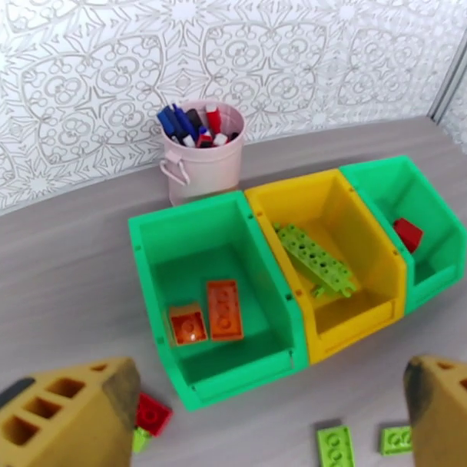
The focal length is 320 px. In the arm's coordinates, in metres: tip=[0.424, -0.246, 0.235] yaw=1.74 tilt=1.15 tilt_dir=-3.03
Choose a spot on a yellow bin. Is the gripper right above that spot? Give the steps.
Yellow bin: pixel (331, 200)
Spot straight below the gripper: (231, 418)
Offset right in the image ~ 0.104 m
Offset up in the image ~ 0.240 m
Image right, in the arm's axes = (cos(yaw), sin(yaw)) = (cos(1.74), sin(1.74)) = (-0.168, 0.986)
Image up, in the arm's axes = (-sin(yaw), cos(yaw)) = (-0.986, -0.168)
Move = offset right * image right + offset up * image up = 0.104 * (-0.168, 0.986) + 0.240 * (-0.986, -0.168) = (-0.254, 0.062) m
New position = tip + move = (0.424, -0.246) + (-0.254, 0.062) = (0.170, -0.184) m
Distance to move = sqrt((-0.254)**2 + 0.062**2) = 0.261 m
Lined up (within 0.02 m)? 0.261 >= 0.02, so no
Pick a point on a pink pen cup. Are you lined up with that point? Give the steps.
Pink pen cup: pixel (202, 152)
Spot straight below the gripper: (231, 418)
Offset right in the image ~ -0.049 m
Offset up in the image ~ 0.225 m
Image right, in the arm's axes = (cos(yaw), sin(yaw)) = (cos(1.74), sin(1.74)) = (-0.168, 0.986)
Image up, in the arm's axes = (-sin(yaw), cos(yaw)) = (-0.986, -0.168)
Move = offset right * image right + offset up * image up = -0.049 * (-0.168, 0.986) + 0.225 * (-0.986, -0.168) = (-0.214, -0.086) m
New position = tip + move = (0.424, -0.246) + (-0.214, -0.086) = (0.210, -0.332) m
Distance to move = sqrt((-0.214)**2 + (-0.086)**2) = 0.231 m
Lined up (within 0.02 m)? 0.231 >= 0.02, so no
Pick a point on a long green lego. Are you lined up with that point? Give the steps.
Long green lego: pixel (315, 258)
Spot straight below the gripper: (231, 418)
Offset right in the image ~ 0.084 m
Offset up in the image ~ 0.173 m
Image right, in the arm's axes = (cos(yaw), sin(yaw)) = (cos(1.74), sin(1.74)) = (-0.168, 0.986)
Image up, in the arm's axes = (-sin(yaw), cos(yaw)) = (-0.986, -0.168)
Move = offset right * image right + offset up * image up = 0.084 * (-0.168, 0.986) + 0.173 * (-0.986, -0.168) = (-0.185, 0.054) m
New position = tip + move = (0.424, -0.246) + (-0.185, 0.054) = (0.239, -0.192) m
Distance to move = sqrt((-0.185)**2 + 0.054**2) = 0.193 m
Lined up (within 0.02 m)? 0.193 >= 0.02, so no
